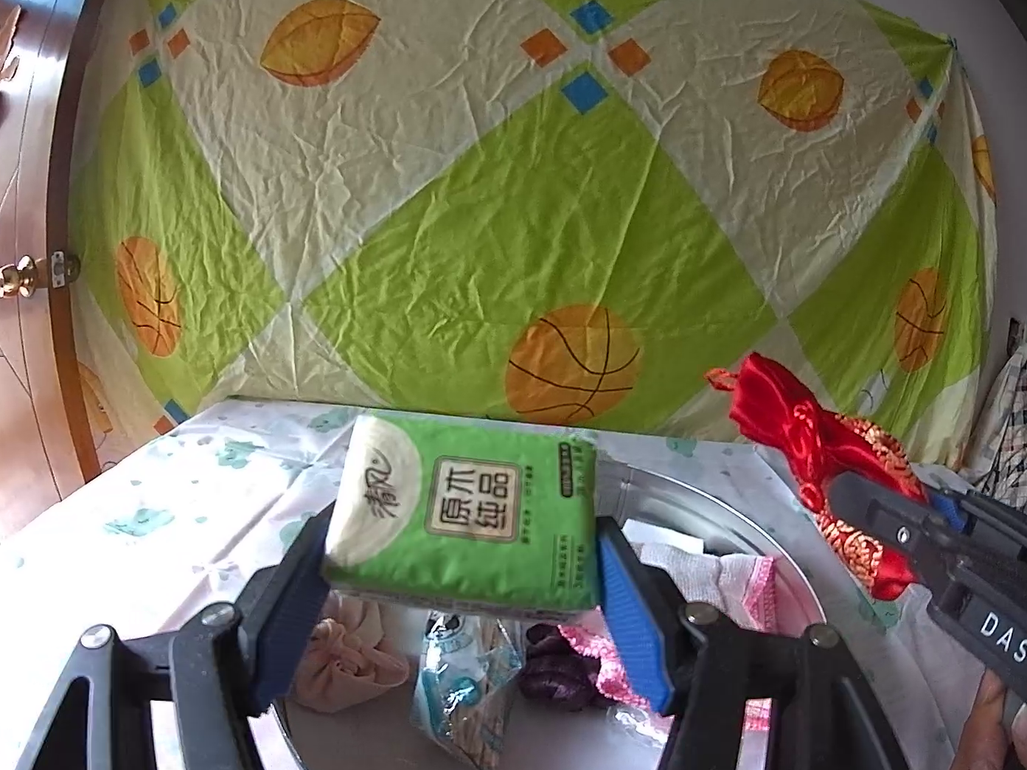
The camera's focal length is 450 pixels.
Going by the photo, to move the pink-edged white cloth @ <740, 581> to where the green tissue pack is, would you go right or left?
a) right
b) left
b) left
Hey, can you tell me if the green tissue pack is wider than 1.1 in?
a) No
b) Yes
b) Yes
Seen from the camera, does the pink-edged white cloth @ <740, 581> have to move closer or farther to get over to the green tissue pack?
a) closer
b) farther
a) closer
